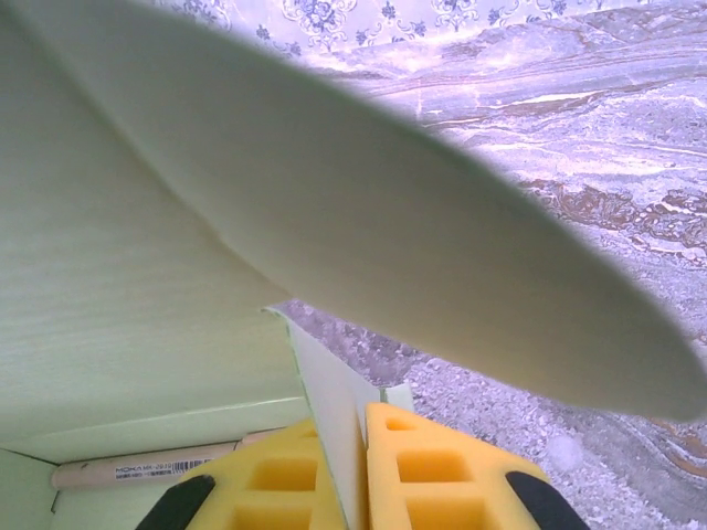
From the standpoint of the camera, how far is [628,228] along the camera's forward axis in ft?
0.681

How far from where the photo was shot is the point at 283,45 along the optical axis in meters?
0.397

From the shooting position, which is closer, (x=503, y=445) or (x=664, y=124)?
(x=503, y=445)

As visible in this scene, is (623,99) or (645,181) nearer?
(645,181)

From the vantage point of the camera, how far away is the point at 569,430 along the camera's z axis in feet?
0.521

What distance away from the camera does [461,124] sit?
0.920 feet

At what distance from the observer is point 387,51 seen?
0.358m

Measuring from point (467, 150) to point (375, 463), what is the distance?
9.06 inches

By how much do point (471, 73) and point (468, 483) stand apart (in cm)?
31.4

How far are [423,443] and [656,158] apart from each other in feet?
0.773

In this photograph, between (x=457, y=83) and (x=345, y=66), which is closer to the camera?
(x=457, y=83)

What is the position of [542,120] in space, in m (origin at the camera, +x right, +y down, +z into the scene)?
(0.117, -0.090, 0.267)

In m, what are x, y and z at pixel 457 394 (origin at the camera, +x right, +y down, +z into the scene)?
(0.042, 0.053, 0.175)

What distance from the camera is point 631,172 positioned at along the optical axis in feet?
0.750

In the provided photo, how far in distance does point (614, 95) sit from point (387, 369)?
22.9cm

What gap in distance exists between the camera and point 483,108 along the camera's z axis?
0.287 meters

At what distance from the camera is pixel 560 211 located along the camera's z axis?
222 millimetres
